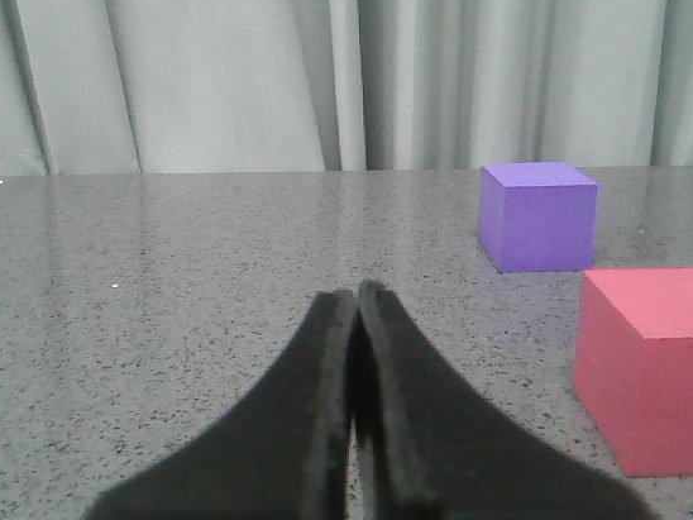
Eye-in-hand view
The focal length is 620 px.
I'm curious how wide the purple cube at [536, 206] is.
About 7.9cm
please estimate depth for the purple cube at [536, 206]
About 39.9cm
